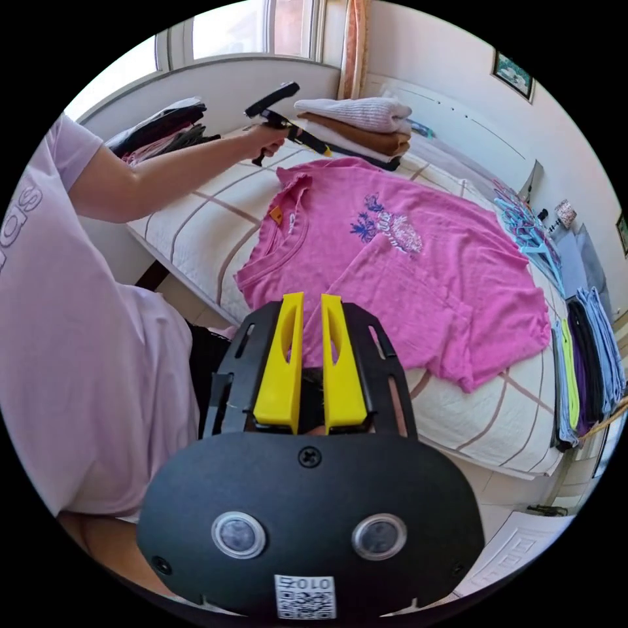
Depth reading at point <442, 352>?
about 20.6cm
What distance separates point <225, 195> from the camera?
about 32.9cm
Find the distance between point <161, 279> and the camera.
about 91.4cm
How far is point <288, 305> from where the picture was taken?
about 10.8cm
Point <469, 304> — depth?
about 24.9cm
